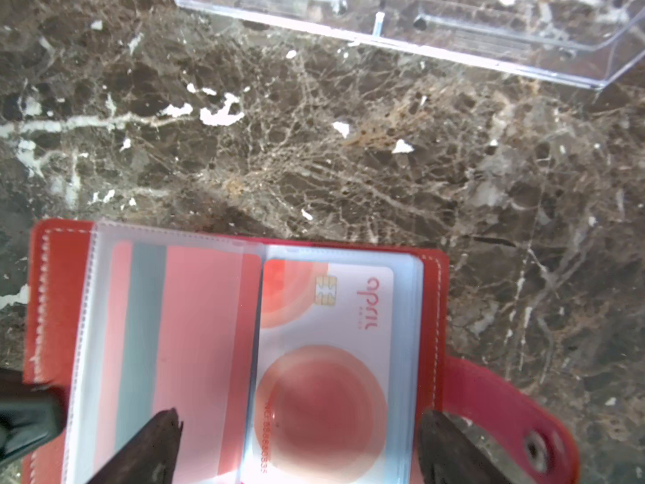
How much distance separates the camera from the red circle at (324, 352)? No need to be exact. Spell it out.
five inches
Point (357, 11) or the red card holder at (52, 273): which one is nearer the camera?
the red card holder at (52, 273)
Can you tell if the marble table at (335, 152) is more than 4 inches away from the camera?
yep
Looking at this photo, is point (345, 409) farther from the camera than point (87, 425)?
yep
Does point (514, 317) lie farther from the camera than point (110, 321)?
yep
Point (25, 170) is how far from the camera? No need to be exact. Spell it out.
six inches
